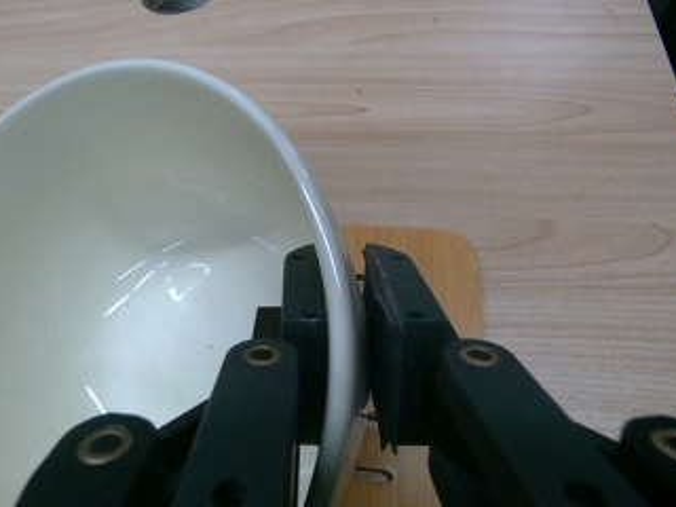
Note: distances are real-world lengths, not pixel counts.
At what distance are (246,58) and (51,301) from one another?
0.150m

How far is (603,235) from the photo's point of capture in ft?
0.585

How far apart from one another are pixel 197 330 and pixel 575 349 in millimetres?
130

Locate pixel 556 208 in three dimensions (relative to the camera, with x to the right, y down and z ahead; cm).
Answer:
(8.5, -1.8, 18.4)

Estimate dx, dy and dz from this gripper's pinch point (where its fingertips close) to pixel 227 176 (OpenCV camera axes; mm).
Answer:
(-37, -32, 36)

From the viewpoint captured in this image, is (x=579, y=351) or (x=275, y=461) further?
(x=579, y=351)

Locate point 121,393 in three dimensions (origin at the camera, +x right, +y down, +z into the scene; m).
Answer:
(-0.076, 0.050, 0.156)

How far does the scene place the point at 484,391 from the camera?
63mm

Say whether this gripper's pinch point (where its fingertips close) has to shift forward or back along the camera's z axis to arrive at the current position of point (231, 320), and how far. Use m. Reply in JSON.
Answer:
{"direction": "forward", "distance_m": 0.047}

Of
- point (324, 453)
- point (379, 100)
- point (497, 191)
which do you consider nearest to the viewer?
point (324, 453)

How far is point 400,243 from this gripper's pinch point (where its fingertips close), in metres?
0.068

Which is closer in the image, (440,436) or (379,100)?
(440,436)

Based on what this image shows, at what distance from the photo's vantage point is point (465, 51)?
0.227 m

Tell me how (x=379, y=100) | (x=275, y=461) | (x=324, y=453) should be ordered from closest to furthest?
(x=275, y=461), (x=324, y=453), (x=379, y=100)

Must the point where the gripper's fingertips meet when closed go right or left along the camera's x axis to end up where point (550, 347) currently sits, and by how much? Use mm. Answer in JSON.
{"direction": "right", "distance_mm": 70}

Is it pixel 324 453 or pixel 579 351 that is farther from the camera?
pixel 579 351

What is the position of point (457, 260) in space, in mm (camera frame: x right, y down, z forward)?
(43, 3, 172)

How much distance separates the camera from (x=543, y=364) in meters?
0.157

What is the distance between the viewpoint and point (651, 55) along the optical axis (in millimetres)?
220

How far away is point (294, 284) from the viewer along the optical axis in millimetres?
87

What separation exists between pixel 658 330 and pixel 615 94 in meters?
0.110

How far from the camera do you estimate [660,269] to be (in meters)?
0.171

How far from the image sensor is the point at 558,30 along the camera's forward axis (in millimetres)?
231

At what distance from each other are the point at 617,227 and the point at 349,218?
0.101m

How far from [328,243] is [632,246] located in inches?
5.63

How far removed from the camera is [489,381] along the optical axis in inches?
2.55

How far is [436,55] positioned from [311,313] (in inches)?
7.47
